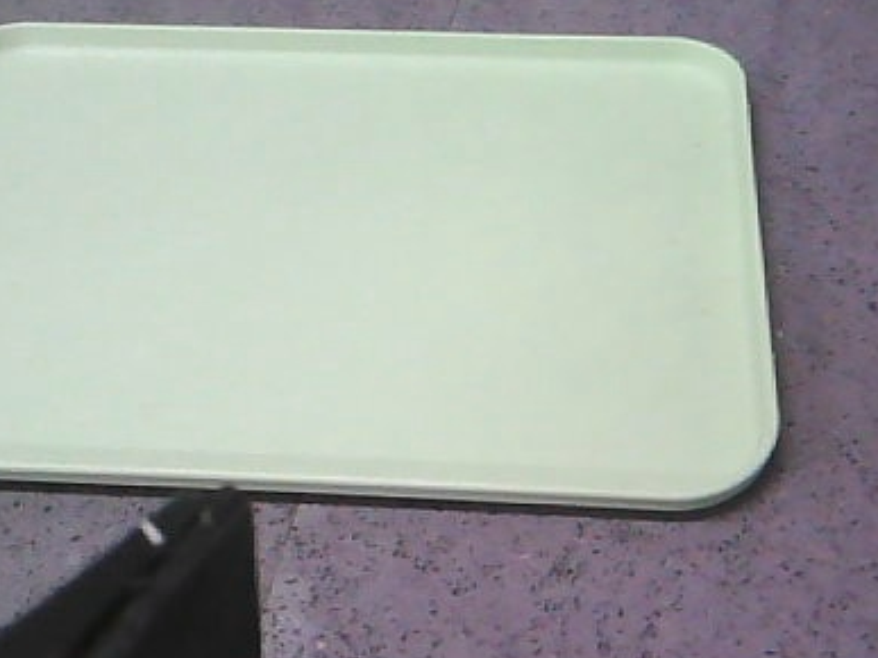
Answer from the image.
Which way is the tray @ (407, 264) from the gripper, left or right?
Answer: left
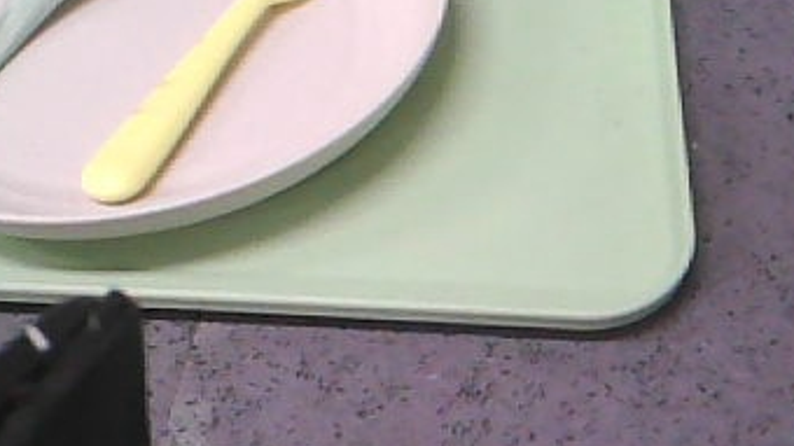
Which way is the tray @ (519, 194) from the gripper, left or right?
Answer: right
